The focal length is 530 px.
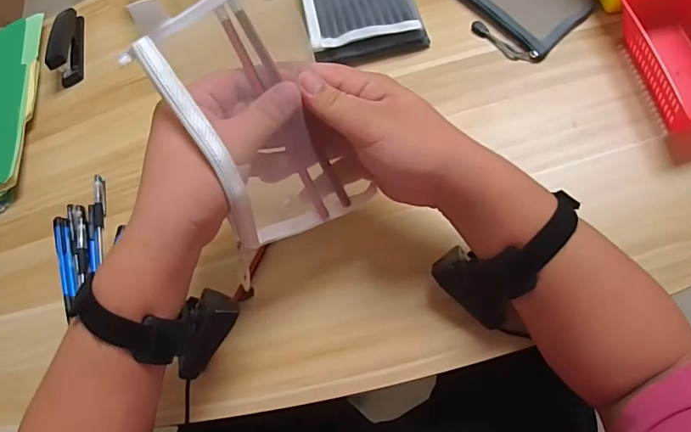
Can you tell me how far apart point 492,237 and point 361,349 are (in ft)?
0.506

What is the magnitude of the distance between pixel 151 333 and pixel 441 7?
1.452ft

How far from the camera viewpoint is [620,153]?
1.510 ft

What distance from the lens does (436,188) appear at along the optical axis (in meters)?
0.354

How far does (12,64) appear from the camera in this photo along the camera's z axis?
602 millimetres

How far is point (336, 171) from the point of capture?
0.403 meters

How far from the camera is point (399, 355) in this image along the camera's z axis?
431mm

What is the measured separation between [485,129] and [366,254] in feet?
0.540

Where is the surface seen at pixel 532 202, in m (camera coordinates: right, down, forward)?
(0.130, -0.009, 0.348)

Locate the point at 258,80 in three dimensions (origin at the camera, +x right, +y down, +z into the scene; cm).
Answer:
(-6.1, -9.7, 36.1)

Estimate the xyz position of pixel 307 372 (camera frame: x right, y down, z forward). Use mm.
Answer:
(-31, 134, 434)

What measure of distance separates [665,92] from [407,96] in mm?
284

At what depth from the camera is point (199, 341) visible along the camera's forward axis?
36.8 centimetres

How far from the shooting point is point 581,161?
464 millimetres

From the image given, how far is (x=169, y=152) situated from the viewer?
0.320 m

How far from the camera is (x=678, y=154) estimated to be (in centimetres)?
44.5

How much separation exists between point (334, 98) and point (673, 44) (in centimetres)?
40.8
